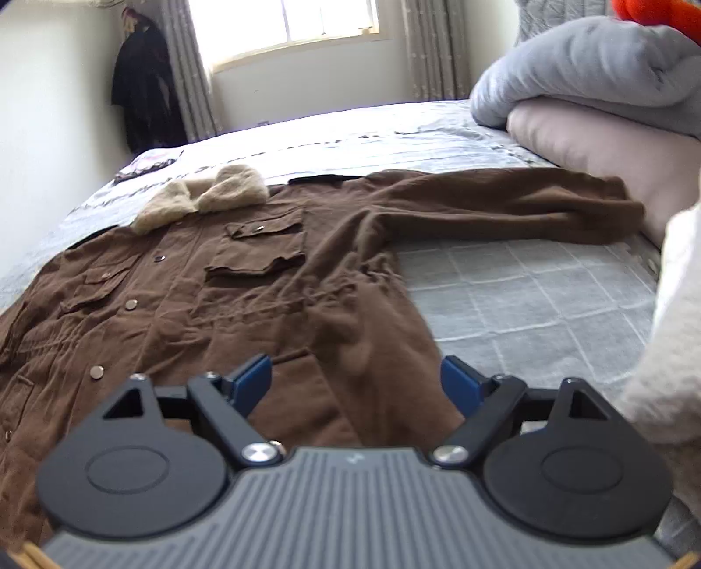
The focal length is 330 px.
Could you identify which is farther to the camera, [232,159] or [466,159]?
[232,159]

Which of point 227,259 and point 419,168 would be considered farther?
point 419,168

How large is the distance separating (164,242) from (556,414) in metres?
0.50

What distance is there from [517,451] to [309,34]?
2731 millimetres

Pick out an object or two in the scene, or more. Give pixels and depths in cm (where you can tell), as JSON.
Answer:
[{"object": "cream fleece collar", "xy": [206, 199], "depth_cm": 47.1}, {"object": "bed", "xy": [526, 298], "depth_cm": 26.9}, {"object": "large brown coat", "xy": [272, 289], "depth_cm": 29.8}, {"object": "folded grey duvet", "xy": [592, 75], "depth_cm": 31.5}, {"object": "cream fluffy blanket", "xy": [670, 333]}]

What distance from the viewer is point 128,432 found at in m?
0.05

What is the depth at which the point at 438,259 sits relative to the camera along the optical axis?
1.097ft

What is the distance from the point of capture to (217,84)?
197.9 cm

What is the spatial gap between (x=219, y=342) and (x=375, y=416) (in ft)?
0.47

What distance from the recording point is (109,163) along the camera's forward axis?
1704 mm

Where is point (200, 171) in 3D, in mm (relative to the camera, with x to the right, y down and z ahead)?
(-449, -328, 837)

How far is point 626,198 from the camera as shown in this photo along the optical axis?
32.2cm

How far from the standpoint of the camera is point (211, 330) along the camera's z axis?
0.26 meters

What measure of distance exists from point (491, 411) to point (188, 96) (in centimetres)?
262.8

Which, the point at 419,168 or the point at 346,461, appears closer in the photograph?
the point at 346,461

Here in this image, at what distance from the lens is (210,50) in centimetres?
185.3

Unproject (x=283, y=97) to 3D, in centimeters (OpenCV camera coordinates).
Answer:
(-53.0, -139.4, 211.4)

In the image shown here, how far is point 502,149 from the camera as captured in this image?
0.62 metres
